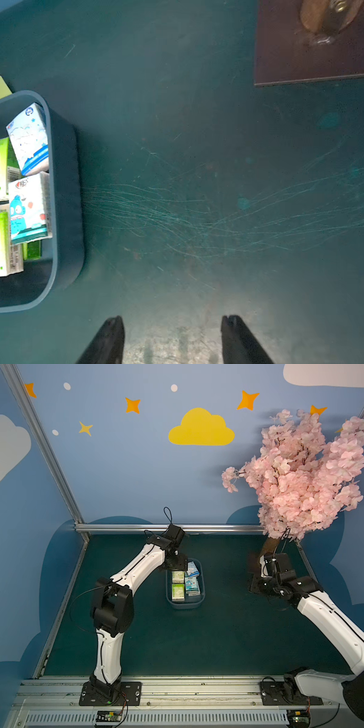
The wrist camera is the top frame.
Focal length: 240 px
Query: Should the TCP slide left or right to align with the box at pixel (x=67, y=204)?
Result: Left, as far as I can tell.
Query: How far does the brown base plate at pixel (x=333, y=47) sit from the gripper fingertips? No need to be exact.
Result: My estimate: 0.31 metres.
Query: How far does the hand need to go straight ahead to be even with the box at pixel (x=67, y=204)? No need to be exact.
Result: Still 0.19 metres.
